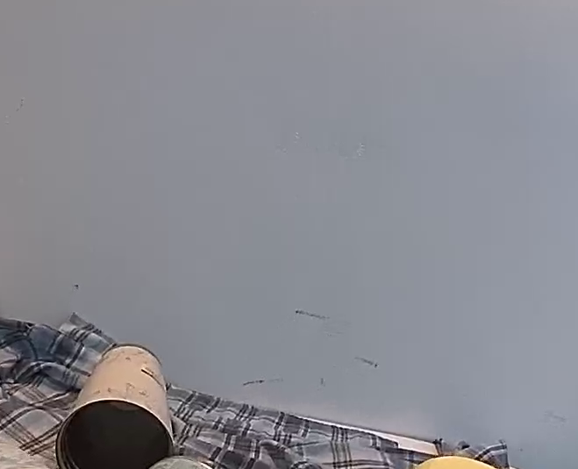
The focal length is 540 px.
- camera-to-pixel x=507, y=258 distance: 54.2cm
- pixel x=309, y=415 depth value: 56.4cm
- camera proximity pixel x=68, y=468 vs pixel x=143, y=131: pixel x=68, y=468
